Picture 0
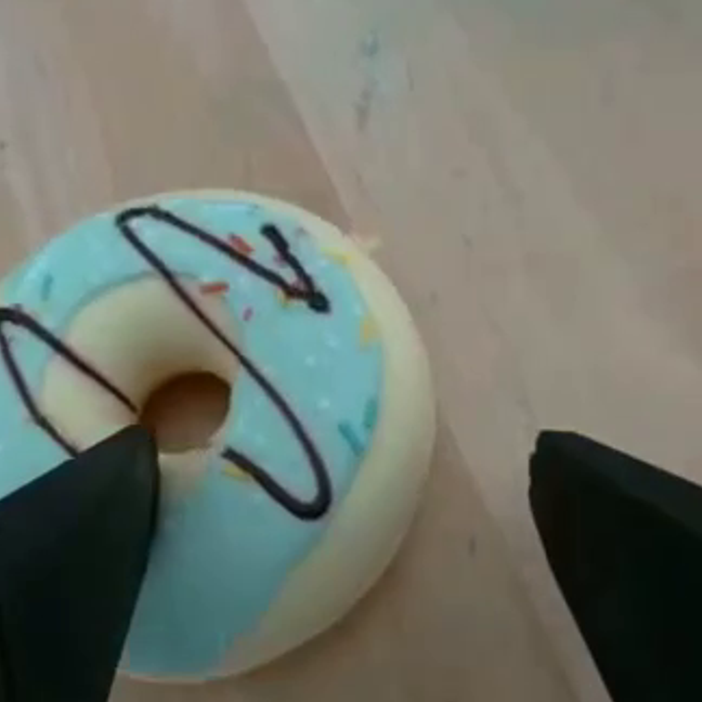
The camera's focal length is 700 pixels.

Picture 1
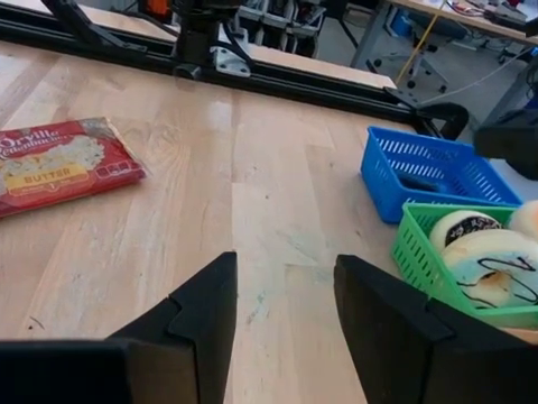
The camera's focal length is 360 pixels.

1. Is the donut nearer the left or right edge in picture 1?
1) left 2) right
2
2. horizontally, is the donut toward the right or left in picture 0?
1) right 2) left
2
